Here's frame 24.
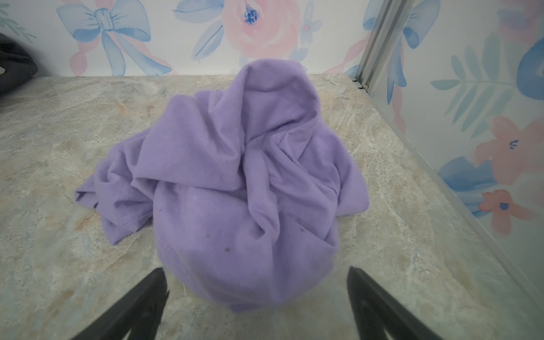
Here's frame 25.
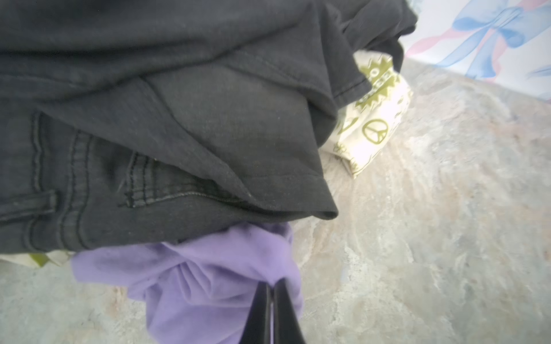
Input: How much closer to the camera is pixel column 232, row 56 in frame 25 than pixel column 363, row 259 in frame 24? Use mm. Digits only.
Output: 30
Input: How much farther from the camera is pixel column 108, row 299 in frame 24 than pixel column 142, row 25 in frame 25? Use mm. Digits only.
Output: 34
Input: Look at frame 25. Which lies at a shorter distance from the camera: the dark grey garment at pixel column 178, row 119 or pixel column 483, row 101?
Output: dark grey garment at pixel column 178, row 119
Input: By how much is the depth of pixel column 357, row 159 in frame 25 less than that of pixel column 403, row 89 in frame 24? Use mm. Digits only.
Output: 123
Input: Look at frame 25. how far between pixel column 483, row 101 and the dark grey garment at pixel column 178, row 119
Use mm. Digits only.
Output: 502
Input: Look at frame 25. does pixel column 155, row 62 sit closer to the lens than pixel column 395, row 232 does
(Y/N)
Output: Y
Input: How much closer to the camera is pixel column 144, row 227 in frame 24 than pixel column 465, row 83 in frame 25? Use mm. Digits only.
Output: 180
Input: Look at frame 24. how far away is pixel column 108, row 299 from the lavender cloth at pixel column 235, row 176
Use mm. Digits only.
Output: 131
